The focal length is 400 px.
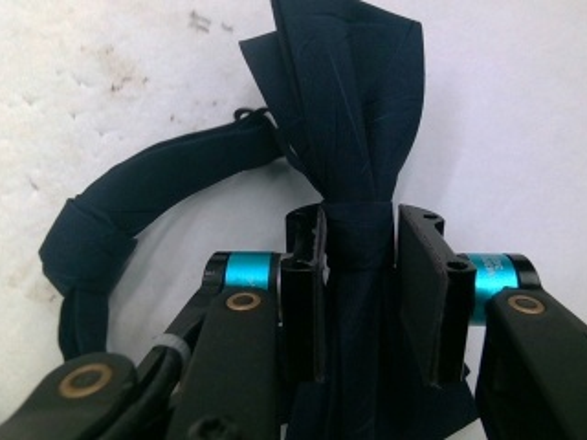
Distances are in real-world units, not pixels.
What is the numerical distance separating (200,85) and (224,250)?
2.14 inches

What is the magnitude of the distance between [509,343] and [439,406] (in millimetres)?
35

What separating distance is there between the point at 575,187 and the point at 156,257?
0.130 metres

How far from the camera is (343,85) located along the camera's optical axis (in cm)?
9.0

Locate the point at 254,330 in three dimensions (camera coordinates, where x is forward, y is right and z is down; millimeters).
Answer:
(63, -6, 17)

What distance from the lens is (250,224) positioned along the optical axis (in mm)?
118

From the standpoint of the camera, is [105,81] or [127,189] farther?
[105,81]

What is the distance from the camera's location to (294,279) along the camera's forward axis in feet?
0.240

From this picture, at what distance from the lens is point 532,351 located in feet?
0.182

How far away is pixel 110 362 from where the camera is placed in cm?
5.9

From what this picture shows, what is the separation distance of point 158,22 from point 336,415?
131 mm

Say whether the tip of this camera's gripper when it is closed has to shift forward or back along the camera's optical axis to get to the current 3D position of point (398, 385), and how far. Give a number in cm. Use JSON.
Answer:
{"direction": "back", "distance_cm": 2.3}

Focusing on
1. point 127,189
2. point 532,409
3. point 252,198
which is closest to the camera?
point 532,409

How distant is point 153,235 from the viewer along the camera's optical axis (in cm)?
12.1

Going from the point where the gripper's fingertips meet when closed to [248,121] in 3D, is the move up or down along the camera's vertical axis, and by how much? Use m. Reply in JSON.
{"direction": "up", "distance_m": 0.032}

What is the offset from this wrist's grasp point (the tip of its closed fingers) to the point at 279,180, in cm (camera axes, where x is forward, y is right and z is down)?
(0.4, -2.2, -1.9)

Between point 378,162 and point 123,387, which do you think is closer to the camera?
point 123,387

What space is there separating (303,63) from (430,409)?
8.3cm

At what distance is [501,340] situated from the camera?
0.063m

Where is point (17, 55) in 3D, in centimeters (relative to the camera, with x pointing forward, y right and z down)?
(13.6, -9.0, -5.4)

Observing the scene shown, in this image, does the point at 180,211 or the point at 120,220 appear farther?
the point at 180,211

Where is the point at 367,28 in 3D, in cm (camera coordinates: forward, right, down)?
(9.2, 1.8, -4.5)

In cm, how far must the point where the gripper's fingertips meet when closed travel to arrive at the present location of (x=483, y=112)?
6.2

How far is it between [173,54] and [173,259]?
0.222ft

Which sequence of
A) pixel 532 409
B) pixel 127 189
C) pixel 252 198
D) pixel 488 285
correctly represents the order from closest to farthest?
pixel 532 409
pixel 488 285
pixel 127 189
pixel 252 198

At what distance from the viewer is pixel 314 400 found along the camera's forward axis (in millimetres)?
89

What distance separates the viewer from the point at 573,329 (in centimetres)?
6.0
